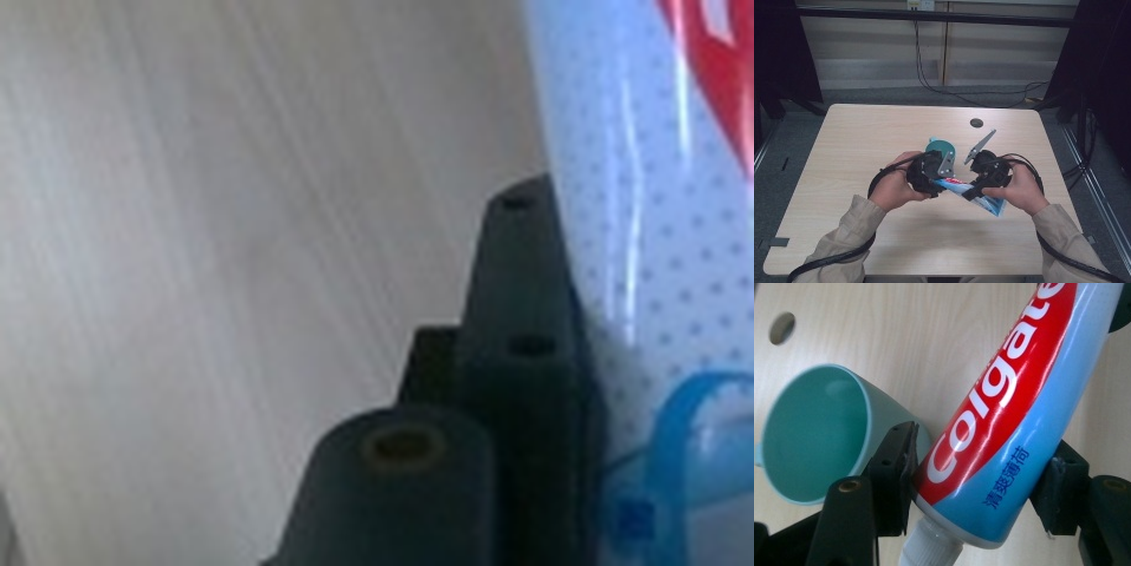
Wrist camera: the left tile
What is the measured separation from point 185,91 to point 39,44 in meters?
0.037

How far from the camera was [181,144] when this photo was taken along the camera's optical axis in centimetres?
25.0

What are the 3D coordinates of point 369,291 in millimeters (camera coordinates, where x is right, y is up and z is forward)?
(-1, -1, 234)

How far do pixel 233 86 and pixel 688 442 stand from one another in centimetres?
18.6

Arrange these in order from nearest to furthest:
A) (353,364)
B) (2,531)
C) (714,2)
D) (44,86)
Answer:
(714,2) < (353,364) < (44,86) < (2,531)

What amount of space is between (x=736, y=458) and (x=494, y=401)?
0.056 ft

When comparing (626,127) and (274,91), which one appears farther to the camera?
(274,91)

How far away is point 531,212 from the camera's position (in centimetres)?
9.4

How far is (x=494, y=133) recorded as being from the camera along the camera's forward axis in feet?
0.749

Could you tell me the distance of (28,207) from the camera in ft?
0.854

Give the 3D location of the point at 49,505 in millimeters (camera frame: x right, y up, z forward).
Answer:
(-65, -45, 253)

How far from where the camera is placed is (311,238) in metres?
0.239

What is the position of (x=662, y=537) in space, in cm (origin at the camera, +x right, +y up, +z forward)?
(2.0, -1.7, 7.7)

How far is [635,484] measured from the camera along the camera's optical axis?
0.078 meters

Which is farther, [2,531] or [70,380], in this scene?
[2,531]

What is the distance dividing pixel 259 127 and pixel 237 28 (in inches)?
0.88

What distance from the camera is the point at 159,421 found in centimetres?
24.7

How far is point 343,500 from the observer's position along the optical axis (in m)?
0.068

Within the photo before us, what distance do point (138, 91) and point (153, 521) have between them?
89 millimetres

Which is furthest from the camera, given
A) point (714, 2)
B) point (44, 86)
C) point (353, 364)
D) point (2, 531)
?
point (2, 531)

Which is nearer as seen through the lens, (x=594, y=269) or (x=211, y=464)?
(x=594, y=269)

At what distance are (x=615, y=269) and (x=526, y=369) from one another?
1.0 centimetres

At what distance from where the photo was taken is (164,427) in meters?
0.247
